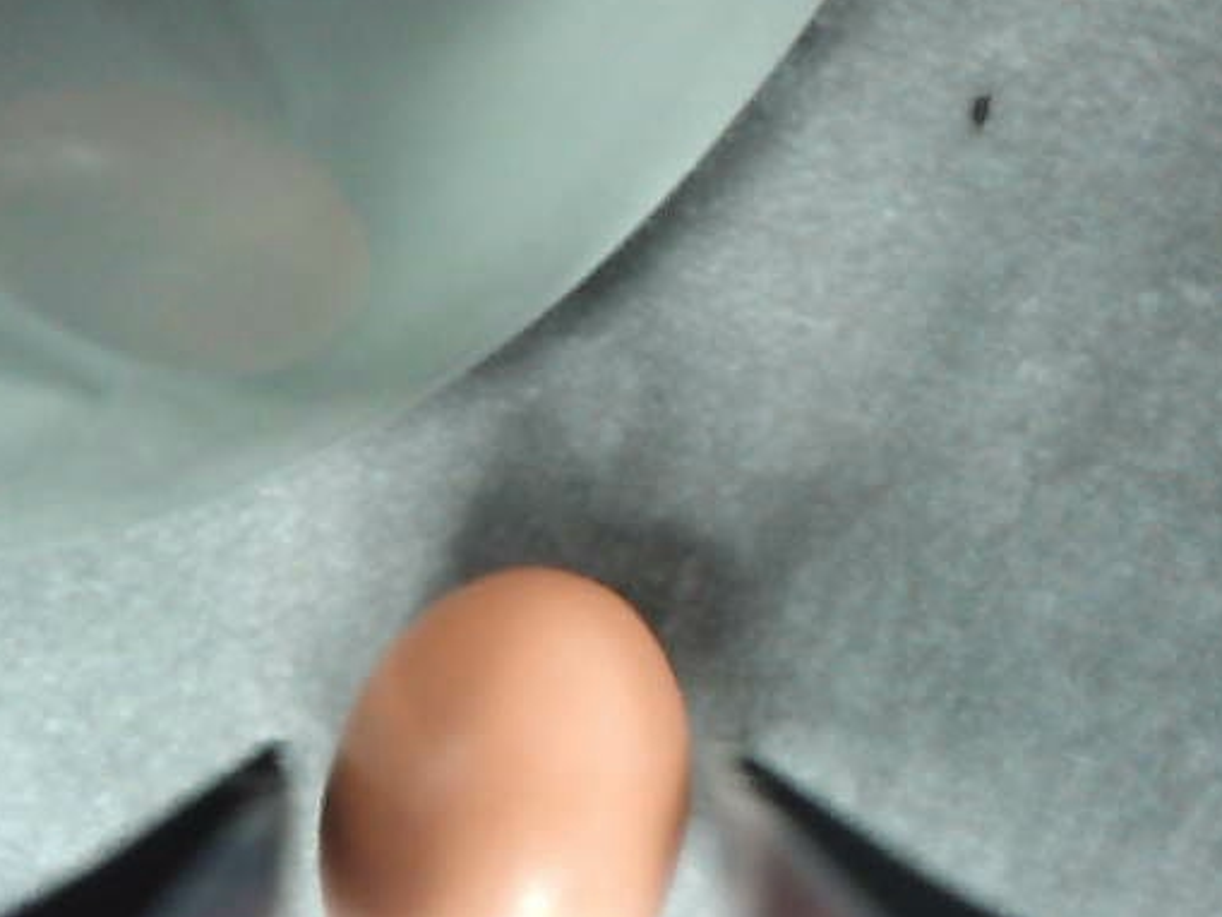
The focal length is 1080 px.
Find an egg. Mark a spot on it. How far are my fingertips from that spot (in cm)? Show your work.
Where the fingertips would meet: pixel (503, 767), depth ≈ 13.4 cm
Egg: pixel (502, 814), depth ≈ 11.2 cm
Forward = object depth - fingertip depth = 11.2 - 13.4 = -2.2 cm
Right of the fingertips ≈ 0.0 cm
Down from the fingertips ≈ 0.1 cm
Total distance = √(forward² + right² + down²) = √((-2.2)² + 0.0² + 0.1²) = 2.2 cm
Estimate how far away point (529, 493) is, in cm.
14.8
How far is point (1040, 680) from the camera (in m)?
0.141
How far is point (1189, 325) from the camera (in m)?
0.135
